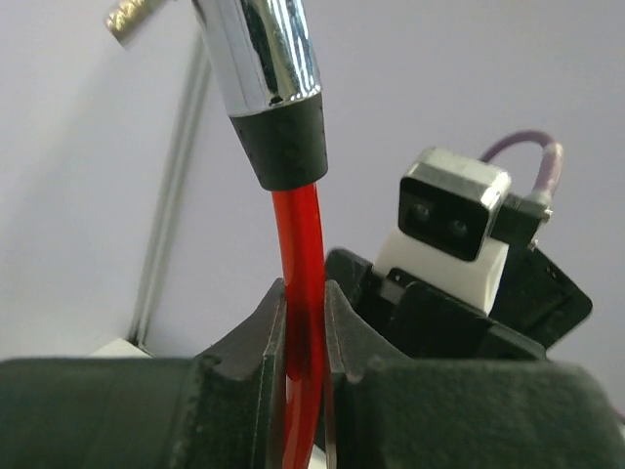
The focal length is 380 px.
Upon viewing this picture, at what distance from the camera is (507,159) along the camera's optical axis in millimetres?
544

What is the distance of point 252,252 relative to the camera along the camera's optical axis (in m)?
0.73

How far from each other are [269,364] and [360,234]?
58.1cm

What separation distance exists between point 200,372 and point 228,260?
28.93 inches

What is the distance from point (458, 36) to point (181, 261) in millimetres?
644

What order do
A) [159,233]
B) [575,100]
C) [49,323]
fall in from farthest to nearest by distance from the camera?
[159,233]
[49,323]
[575,100]

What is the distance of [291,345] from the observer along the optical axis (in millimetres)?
113

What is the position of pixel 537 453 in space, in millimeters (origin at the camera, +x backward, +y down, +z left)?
(-30, 17, -18)

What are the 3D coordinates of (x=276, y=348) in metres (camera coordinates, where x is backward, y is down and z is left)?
(-0.084, 0.024, 0.008)

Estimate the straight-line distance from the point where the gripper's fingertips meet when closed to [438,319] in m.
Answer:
0.06

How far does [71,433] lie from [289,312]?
8.3cm

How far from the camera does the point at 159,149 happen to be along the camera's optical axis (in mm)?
687

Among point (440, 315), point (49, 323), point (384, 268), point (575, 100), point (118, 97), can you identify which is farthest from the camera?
point (49, 323)

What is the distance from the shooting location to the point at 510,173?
1.793 ft

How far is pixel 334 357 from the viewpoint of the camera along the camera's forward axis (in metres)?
0.08

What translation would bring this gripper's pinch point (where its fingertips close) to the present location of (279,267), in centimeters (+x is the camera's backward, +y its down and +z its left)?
(-56.9, 3.3, 6.3)

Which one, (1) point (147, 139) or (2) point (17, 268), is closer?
(2) point (17, 268)

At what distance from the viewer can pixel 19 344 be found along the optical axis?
58.4 cm

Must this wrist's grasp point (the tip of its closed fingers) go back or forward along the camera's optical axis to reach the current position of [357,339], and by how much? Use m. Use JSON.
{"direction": "back", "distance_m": 0.062}

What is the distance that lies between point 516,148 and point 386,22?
0.870 feet

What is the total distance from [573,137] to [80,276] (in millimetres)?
788

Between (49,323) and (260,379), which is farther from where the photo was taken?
(49,323)

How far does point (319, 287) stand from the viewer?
0.11 metres

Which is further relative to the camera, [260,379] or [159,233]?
[159,233]

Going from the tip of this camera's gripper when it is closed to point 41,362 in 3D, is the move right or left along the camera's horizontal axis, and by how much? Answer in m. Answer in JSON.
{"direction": "left", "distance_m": 0.022}

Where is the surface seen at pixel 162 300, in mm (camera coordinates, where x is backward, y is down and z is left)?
(-838, 134, 338)

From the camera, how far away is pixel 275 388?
8.0 centimetres
